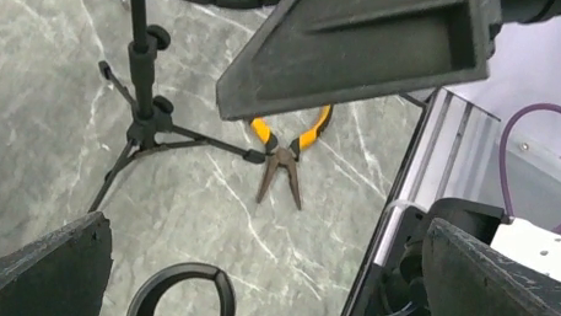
To tow the tripod stand at [146, 123] toward the nearer side edge of the picture, do you pull it left?
yes
Would the part of the tripod stand at [146, 123] be in the half of this photo touching the neighbouring image if the neighbour went on the left?
yes
